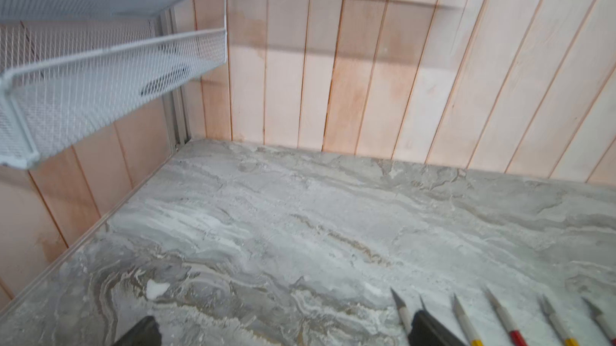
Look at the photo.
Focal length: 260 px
forward distance from the fingertips along the gripper's axis to the knives at (519, 339) (cm):
6.9
gripper centering move for the knives at (519, 339) (cm; use signs: + is left and down):
-19.4, 11.8
